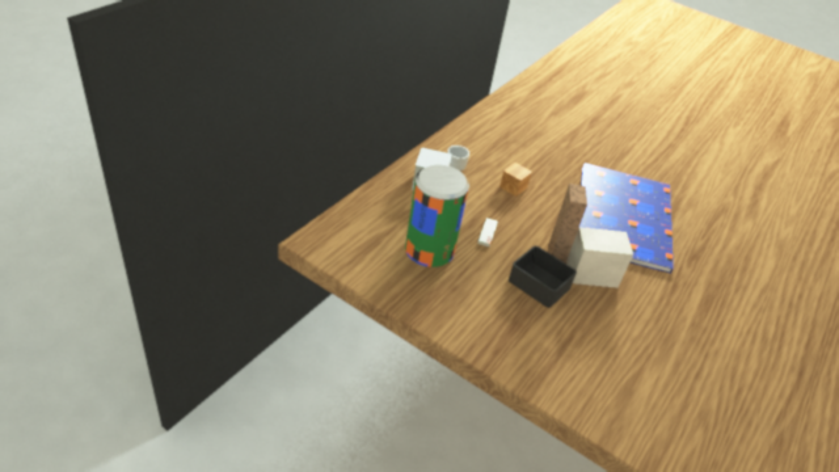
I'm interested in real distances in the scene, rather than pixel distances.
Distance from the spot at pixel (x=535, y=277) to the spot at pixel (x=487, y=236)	8.9 centimeters
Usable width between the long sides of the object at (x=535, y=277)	5.1 centimeters
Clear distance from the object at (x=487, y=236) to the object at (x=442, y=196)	3.8 centimeters
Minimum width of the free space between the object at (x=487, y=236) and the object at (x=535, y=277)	5.3 centimeters
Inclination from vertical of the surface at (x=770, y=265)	90 deg
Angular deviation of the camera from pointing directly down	48 deg
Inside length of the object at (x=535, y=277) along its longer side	6.2 centimeters
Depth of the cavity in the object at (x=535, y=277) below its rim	2.8 centimeters
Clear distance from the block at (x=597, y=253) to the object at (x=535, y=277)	0.6 centimeters
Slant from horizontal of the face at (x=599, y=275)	90 deg
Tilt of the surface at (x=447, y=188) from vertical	88 deg
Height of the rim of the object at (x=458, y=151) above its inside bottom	2.3 centimeters
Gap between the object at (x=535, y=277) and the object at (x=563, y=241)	1.1 centimeters
